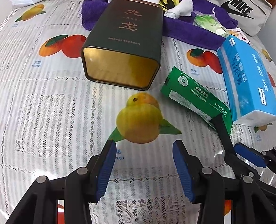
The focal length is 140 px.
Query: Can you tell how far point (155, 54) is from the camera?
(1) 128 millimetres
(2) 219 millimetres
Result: 1
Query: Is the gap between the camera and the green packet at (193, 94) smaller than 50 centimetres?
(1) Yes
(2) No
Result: 1
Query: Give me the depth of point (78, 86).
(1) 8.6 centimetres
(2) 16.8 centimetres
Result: 2
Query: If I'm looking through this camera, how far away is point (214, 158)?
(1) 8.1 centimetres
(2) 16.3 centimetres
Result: 2
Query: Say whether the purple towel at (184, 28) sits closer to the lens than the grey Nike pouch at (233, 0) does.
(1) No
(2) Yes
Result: 2
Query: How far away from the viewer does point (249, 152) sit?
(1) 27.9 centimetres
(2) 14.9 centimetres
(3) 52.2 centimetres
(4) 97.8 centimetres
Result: 2
